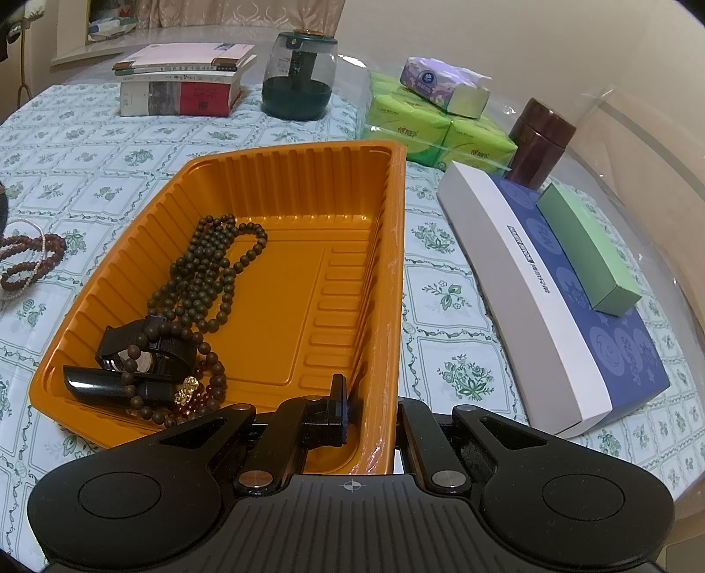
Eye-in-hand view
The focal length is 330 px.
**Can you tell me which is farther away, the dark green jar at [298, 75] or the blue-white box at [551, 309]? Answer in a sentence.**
In terms of distance to the camera, between the dark green jar at [298, 75] and the blue-white box at [551, 309] the larger belongs to the dark green jar.

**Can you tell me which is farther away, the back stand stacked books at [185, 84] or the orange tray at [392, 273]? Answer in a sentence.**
In terms of distance to the camera, between the back stand stacked books at [185, 84] and the orange tray at [392, 273] the larger belongs to the back stand stacked books.

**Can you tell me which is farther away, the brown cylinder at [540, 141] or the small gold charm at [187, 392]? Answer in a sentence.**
In terms of distance to the camera, between the brown cylinder at [540, 141] and the small gold charm at [187, 392] the larger belongs to the brown cylinder.

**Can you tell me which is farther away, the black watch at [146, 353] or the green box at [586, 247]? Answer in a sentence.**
In terms of distance to the camera, between the black watch at [146, 353] and the green box at [586, 247] the larger belongs to the green box.

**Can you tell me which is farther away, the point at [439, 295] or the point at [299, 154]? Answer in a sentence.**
In terms of distance to the camera, between the point at [439, 295] and the point at [299, 154] the larger belongs to the point at [439, 295].

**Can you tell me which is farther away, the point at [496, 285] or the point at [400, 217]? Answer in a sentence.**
In terms of distance to the camera, between the point at [496, 285] and the point at [400, 217] the larger belongs to the point at [496, 285].

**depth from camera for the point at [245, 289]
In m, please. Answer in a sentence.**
The estimated depth of the point at [245, 289] from the camera is 0.238 m.

